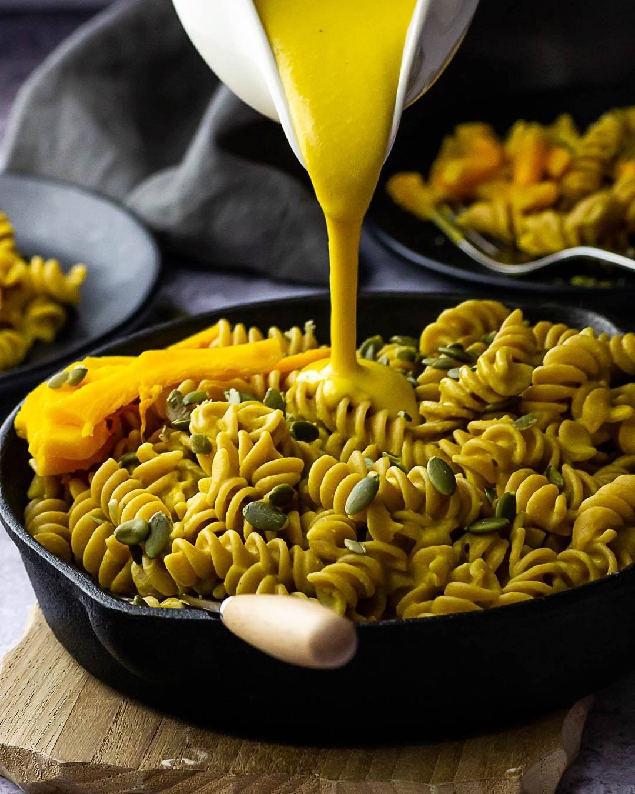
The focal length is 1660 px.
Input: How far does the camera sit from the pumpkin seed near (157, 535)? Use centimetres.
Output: 41.6
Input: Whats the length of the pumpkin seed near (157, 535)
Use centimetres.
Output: 1.2
